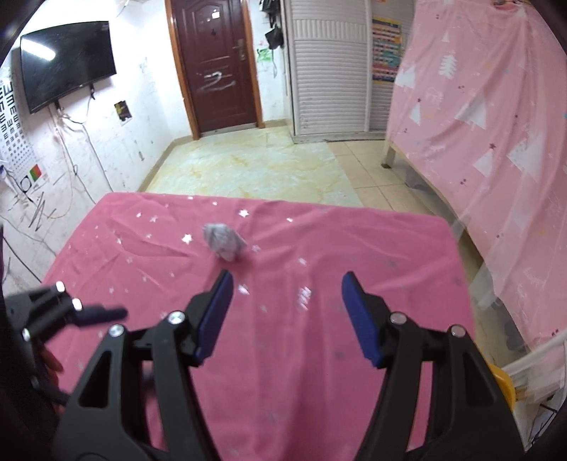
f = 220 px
> Does the point at 409,98 lie beyond 8.8 ft of the camera?
[A] No
[B] Yes
[A] No
> Kindly provide the distance between the point at 257,122 and the point at 411,300.
[A] 1.5 ft
[B] 4.9 ft
[C] 2.7 ft
[D] 8.7 ft
[D] 8.7 ft
> Could you estimate how far the point at 411,300 is from the camera?
[A] 1.1 ft
[B] 0.5 ft
[B] 0.5 ft
> Nearer to camera: the point at 267,73, or the point at 322,83?
[A] the point at 267,73
[B] the point at 322,83
[B] the point at 322,83
> How big is the depth gap between the point at 257,122 and the point at 213,157?
[A] 1.3 ft
[B] 2.0 ft
[A] 1.3 ft
